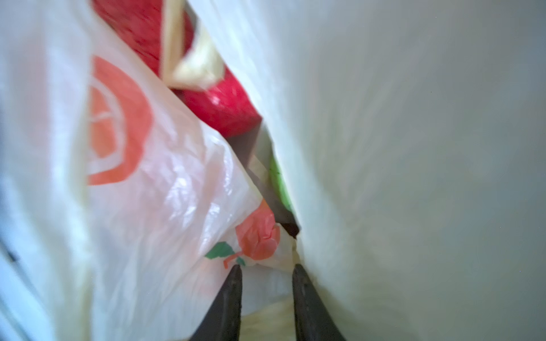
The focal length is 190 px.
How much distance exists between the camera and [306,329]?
2.58 inches

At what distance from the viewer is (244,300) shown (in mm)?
120

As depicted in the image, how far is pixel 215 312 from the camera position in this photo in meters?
0.066

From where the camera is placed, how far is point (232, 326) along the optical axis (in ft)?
0.252

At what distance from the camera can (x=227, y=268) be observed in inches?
5.21
